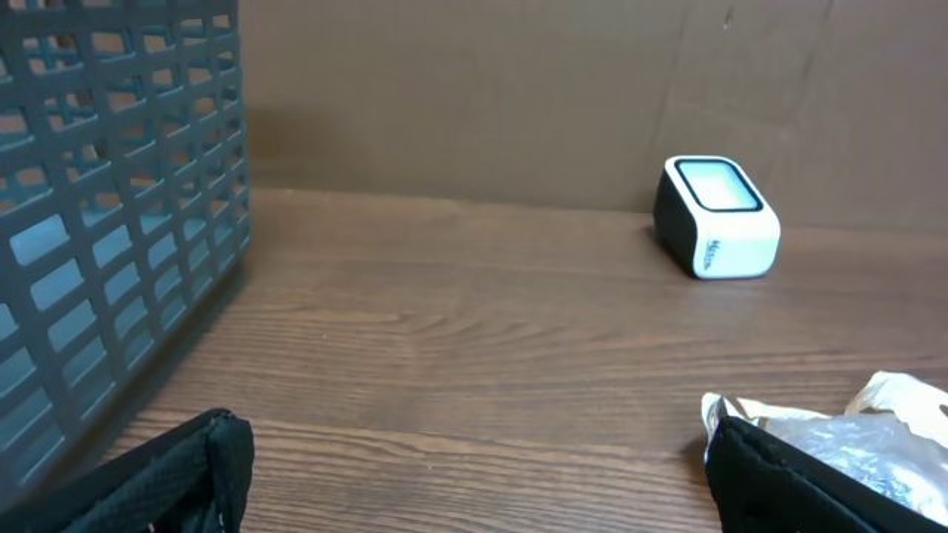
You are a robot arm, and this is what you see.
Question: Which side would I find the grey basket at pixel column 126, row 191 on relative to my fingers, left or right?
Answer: left

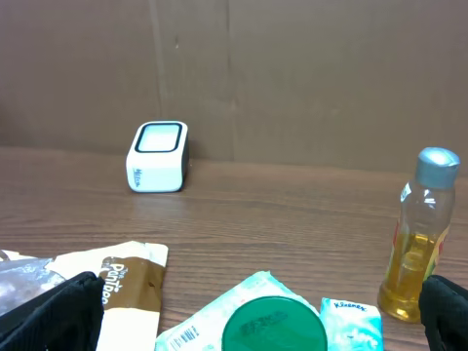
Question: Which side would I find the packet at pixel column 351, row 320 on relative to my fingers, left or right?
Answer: right

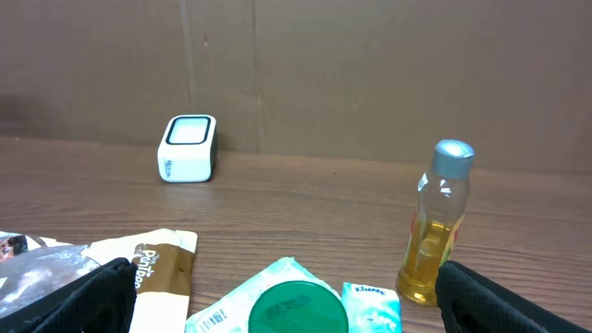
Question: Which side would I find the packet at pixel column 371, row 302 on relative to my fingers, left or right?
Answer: right

